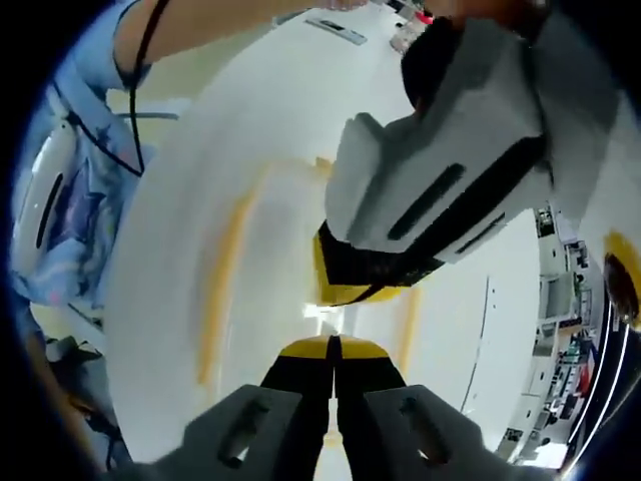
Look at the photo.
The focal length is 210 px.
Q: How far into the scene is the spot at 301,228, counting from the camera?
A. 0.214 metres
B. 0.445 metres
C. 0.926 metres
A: A. 0.214 metres
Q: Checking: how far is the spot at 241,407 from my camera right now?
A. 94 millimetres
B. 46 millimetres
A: B. 46 millimetres
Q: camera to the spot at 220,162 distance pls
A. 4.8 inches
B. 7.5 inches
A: B. 7.5 inches
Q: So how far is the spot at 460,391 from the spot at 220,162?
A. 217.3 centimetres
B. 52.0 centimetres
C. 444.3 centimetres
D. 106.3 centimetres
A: B. 52.0 centimetres
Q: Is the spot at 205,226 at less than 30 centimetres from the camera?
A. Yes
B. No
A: A. Yes
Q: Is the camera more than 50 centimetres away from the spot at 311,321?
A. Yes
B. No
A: B. No
